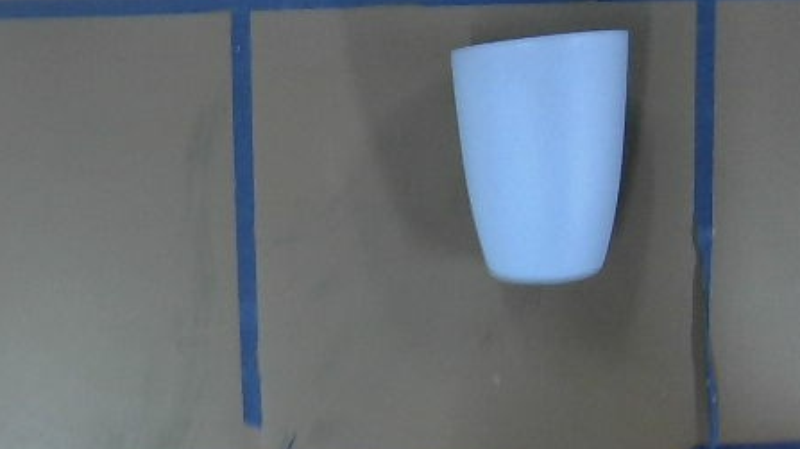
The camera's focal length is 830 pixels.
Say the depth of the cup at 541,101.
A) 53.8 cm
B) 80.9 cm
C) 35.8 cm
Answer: C
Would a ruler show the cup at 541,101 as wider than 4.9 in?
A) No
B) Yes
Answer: A
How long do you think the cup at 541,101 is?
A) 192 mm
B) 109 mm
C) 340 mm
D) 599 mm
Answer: B
